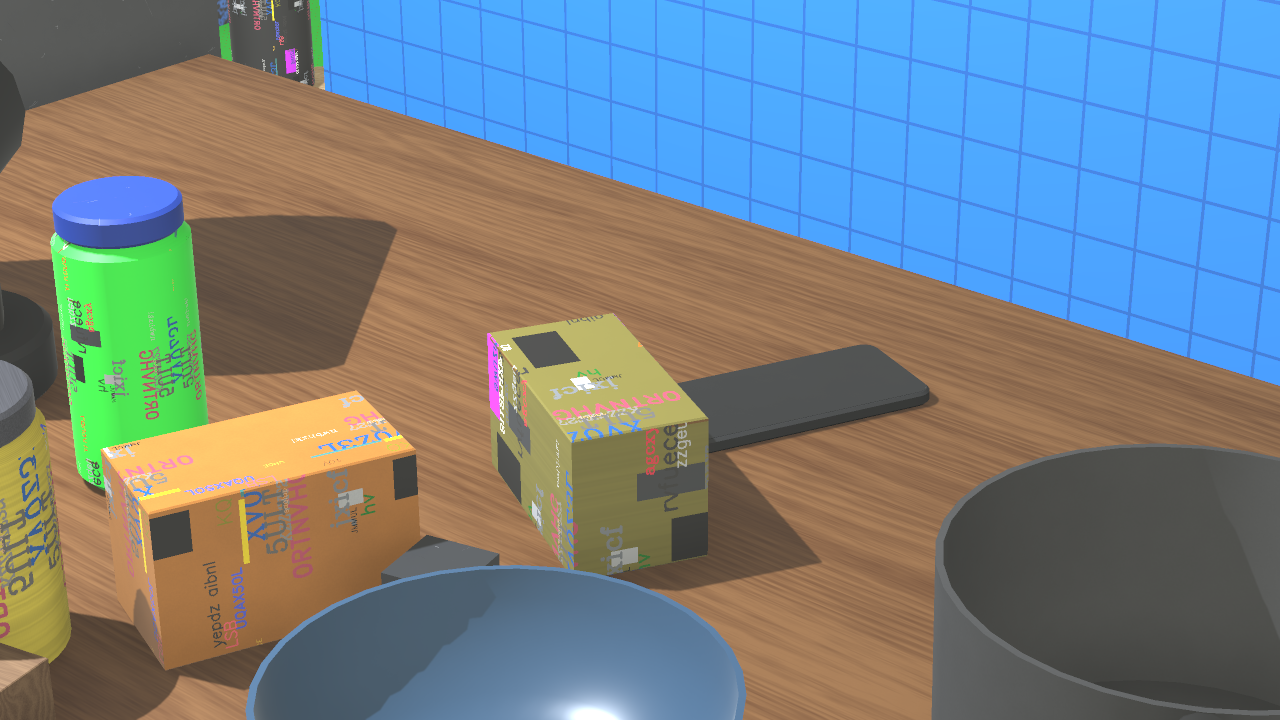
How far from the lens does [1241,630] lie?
1.018 metres

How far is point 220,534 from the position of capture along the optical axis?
1.044 m

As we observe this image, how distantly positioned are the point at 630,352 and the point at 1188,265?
456mm

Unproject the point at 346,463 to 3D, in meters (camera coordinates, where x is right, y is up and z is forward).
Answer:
(-0.129, -0.045, 1.063)

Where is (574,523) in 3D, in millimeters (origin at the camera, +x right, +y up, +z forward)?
(-30, -75, 1111)

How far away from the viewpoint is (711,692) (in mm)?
968

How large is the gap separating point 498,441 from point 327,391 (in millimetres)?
140

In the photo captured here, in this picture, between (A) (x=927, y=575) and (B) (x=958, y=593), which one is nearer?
(B) (x=958, y=593)

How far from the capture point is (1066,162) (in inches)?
59.50

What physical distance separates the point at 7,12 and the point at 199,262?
0.332m

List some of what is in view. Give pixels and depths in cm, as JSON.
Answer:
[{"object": "phone", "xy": [803, 395], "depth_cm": 128.2}]

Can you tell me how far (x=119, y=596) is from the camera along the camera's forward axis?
1.106 m

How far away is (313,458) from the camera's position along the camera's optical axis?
42.03 inches

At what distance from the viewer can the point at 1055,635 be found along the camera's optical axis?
1.022m

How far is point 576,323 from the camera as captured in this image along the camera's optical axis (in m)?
1.208

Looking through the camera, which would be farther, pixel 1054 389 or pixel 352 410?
pixel 1054 389

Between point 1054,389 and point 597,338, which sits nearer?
point 597,338

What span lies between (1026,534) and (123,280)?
445 mm
